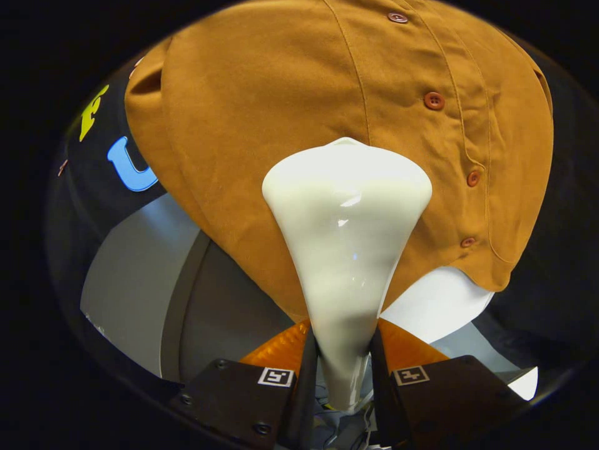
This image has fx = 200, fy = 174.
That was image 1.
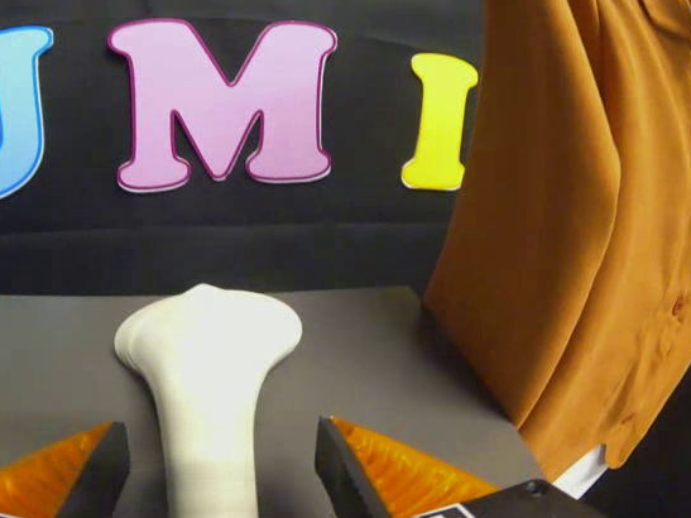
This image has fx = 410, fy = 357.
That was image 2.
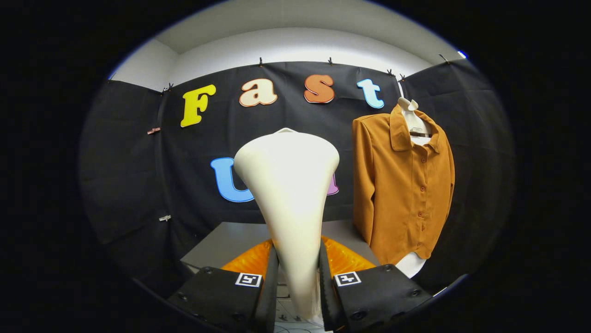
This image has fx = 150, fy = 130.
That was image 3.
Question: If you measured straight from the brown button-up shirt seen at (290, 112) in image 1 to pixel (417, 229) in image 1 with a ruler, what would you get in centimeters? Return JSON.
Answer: {"answer_cm": 14.2}

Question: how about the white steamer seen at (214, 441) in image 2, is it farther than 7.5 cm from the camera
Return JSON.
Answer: {"answer": true}

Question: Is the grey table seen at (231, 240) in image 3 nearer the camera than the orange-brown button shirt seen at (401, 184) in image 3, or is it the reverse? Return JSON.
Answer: {"answer": "orange-brown button shirt"}

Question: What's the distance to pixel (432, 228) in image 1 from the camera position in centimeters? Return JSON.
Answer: {"answer_cm": 14.7}

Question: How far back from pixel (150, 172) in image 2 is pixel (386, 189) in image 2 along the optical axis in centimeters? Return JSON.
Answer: {"answer_cm": 22.5}

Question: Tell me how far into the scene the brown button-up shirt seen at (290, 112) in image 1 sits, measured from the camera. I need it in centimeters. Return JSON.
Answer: {"answer_cm": 11.7}

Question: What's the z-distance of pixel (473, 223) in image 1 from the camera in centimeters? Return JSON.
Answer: {"answer_cm": 14.2}

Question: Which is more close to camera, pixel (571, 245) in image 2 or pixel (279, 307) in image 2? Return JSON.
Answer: {"answer": "pixel (571, 245) in image 2"}

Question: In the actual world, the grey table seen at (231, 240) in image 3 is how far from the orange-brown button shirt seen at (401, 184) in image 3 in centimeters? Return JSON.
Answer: {"answer_cm": 57.1}

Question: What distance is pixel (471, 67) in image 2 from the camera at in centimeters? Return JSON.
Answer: {"answer_cm": 77.2}

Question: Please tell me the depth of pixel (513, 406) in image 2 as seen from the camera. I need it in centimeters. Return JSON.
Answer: {"answer_cm": 22.7}

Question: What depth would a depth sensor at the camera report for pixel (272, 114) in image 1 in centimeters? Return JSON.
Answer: {"answer_cm": 11.9}

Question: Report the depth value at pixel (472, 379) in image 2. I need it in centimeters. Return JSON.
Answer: {"answer_cm": 26.4}

